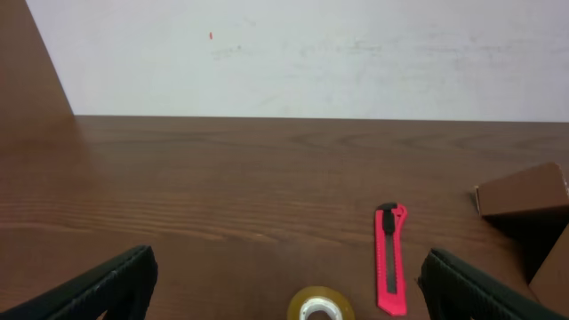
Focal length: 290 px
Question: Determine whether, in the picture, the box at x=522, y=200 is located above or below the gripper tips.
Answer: Above.

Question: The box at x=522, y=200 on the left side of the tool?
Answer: No.

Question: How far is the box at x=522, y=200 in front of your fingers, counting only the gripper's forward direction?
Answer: 16.4cm.

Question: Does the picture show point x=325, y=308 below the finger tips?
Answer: Yes.

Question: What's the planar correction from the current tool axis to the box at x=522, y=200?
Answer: 23.2cm right; 8.6cm down.

